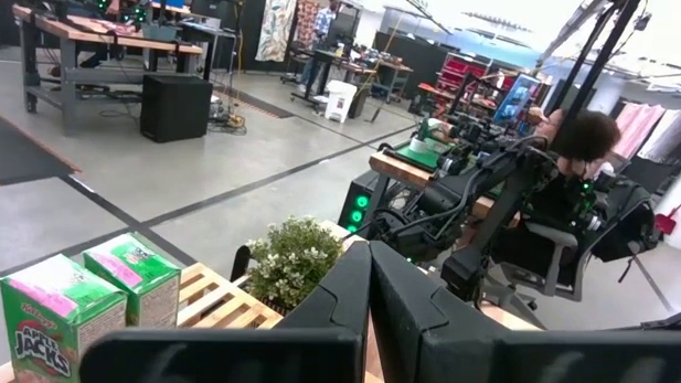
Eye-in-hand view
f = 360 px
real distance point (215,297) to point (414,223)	1.0 ft
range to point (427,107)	18.8 ft
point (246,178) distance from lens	10.4 ft
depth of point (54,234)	6.1 ft
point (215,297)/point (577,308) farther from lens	point (577,308)
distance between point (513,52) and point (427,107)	4.6 ft
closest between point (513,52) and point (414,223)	point (414,223)
